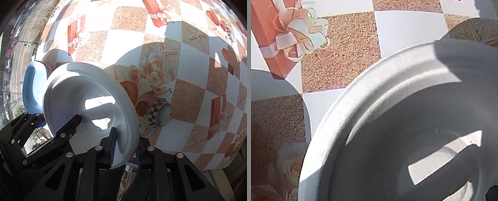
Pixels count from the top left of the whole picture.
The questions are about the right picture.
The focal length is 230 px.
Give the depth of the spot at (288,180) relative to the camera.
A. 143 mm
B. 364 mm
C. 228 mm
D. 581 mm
A. 143 mm

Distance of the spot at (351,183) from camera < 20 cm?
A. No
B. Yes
B. Yes

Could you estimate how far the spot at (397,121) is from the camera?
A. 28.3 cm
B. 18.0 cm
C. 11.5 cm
C. 11.5 cm

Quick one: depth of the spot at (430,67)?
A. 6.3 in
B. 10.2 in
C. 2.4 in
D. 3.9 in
D. 3.9 in

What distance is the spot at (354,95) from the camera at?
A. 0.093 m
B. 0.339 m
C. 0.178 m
A. 0.093 m

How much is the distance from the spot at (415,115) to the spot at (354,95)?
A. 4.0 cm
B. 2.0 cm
A. 4.0 cm

